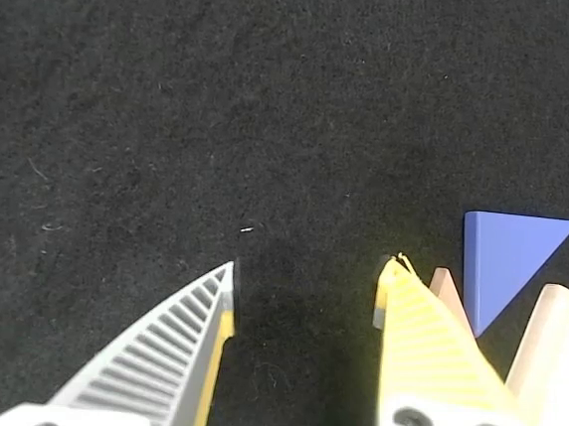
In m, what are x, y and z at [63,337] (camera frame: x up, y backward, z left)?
(-0.039, -0.139, 0.069)

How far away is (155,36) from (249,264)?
85 millimetres

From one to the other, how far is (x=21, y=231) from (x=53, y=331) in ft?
0.107

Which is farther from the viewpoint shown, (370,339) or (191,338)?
(370,339)

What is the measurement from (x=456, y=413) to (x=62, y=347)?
115 mm

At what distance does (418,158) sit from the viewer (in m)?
0.178

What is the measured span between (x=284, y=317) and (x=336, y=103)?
0.081 m

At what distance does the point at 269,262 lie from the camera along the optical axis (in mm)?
159

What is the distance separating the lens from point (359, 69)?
17.4 cm

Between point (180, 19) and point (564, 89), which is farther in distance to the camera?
point (564, 89)

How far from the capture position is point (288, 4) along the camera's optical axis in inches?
6.63

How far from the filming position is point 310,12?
0.170 metres

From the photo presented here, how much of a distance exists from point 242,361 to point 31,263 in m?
0.075

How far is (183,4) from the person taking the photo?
158 mm

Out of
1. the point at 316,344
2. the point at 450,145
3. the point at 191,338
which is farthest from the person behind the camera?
the point at 450,145

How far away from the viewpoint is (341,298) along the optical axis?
165 mm

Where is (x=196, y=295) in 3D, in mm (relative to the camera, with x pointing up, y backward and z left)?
(-21, -112, 22)

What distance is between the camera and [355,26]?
17.5cm

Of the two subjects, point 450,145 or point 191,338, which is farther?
point 450,145

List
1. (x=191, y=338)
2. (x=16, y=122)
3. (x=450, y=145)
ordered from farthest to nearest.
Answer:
(x=450, y=145)
(x=16, y=122)
(x=191, y=338)

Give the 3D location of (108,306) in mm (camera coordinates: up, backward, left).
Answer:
(-30, -143, 56)

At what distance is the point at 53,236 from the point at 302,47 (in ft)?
0.359

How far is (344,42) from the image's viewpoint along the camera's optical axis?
6.82 inches
